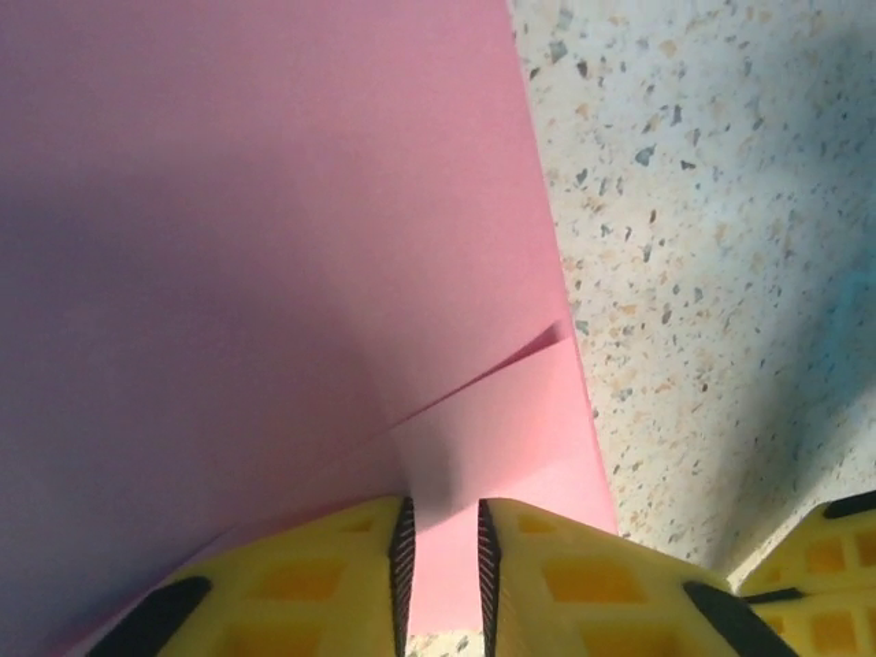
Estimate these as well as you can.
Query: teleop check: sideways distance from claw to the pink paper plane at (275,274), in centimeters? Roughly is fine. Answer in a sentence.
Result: Laterally, the pink paper plane at (275,274) lies away from the gripper tips by 2 cm left.
